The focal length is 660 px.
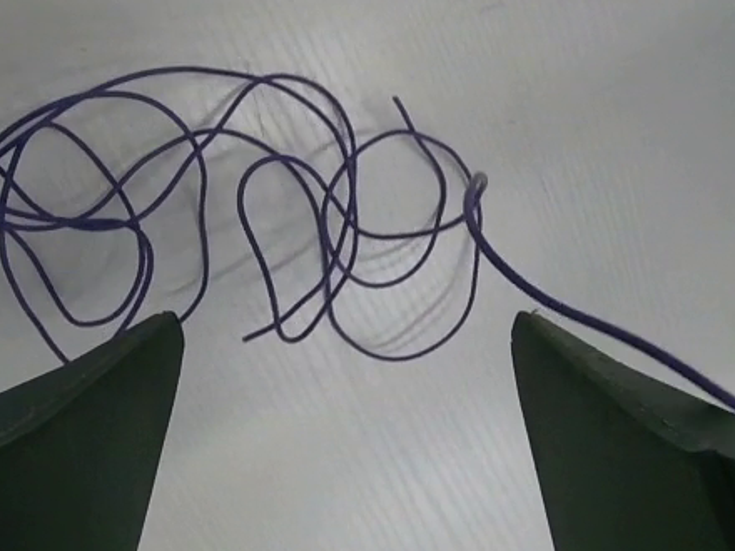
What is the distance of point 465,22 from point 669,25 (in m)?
0.093

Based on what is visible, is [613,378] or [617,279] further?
[617,279]

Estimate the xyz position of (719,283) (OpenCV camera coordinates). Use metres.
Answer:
(0.162, 0.003, 0.305)

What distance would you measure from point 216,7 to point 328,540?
20.4 cm

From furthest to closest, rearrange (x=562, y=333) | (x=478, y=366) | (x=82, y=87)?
1. (x=478, y=366)
2. (x=82, y=87)
3. (x=562, y=333)

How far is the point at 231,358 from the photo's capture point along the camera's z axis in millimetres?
236

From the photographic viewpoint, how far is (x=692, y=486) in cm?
7.4

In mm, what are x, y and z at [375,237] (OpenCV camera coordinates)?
(3, -14, 244)

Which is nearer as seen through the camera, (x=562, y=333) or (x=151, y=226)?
(x=562, y=333)

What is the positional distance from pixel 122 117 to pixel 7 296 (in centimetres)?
6.9

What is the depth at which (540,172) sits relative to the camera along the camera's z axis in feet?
0.859

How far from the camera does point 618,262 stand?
283mm

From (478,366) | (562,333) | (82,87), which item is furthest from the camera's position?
(478,366)

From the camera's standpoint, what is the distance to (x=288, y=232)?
0.765 feet

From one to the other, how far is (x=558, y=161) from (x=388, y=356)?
0.104 metres

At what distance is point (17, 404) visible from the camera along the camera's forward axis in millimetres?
92

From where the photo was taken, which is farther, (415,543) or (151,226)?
(415,543)

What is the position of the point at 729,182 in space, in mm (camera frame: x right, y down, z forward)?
(162, -42, 295)

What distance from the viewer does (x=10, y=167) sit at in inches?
7.88

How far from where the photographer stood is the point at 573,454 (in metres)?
0.113

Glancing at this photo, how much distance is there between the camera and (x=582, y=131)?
0.866 feet

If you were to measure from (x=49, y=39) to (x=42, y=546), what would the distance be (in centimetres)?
16.5

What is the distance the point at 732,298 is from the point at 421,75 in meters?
0.187
